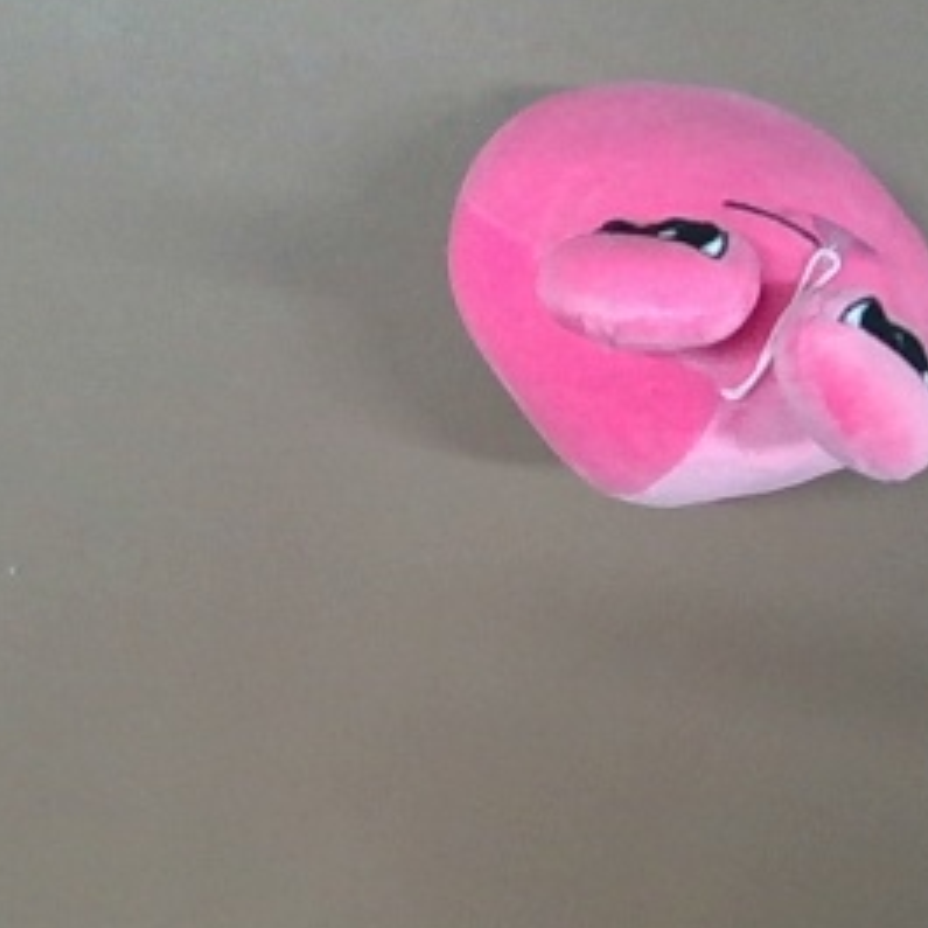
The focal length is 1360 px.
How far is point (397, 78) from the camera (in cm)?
53.7
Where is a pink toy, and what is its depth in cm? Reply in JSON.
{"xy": [698, 292], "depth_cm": 36.2}
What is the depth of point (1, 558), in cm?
61.2
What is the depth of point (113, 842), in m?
0.653
